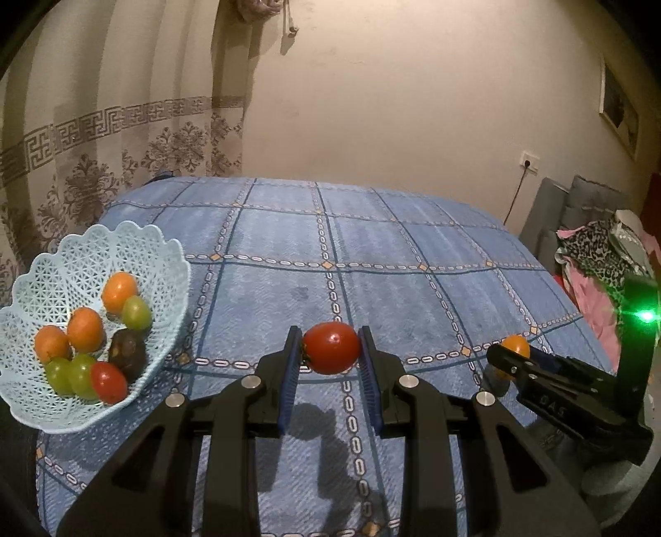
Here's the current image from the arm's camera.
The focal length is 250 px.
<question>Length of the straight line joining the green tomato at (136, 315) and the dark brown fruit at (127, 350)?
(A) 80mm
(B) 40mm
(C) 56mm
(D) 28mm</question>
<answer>B</answer>
